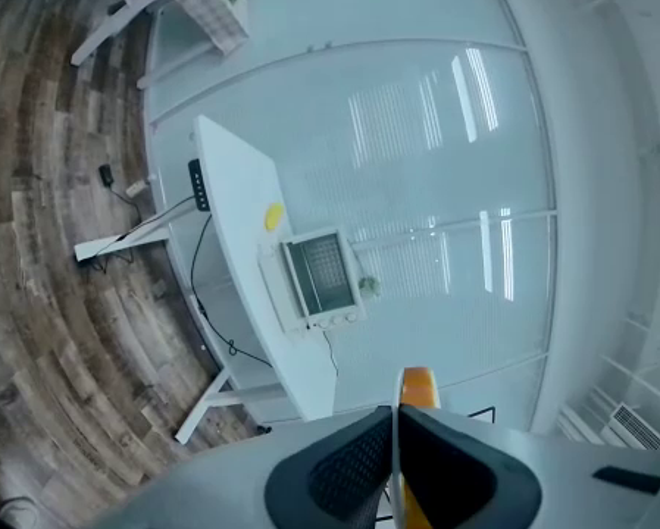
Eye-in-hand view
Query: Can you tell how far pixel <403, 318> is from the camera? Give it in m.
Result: 1.22m
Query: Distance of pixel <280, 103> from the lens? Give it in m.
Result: 1.09m
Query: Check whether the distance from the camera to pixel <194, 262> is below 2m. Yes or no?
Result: Yes
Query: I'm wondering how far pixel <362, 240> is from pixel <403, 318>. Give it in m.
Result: 0.51m
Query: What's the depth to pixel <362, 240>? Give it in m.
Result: 1.16m
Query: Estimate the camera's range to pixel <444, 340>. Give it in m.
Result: 1.21m
